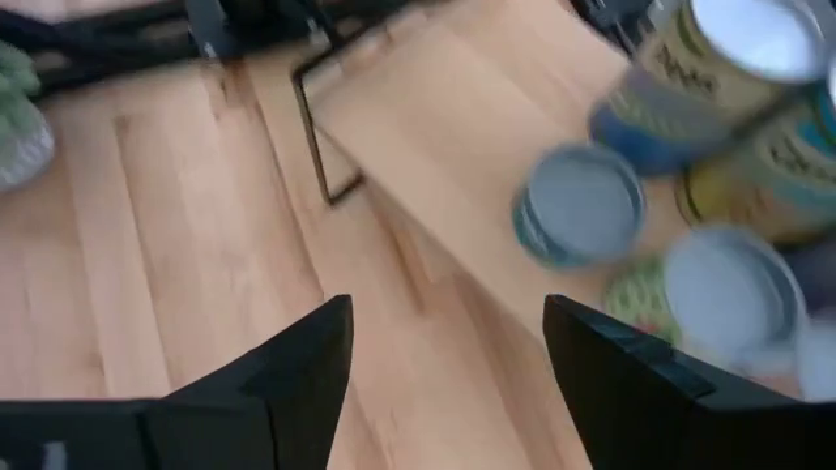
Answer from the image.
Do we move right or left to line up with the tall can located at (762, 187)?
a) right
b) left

a) right

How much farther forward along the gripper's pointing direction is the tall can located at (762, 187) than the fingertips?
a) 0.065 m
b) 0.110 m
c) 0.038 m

b) 0.110 m

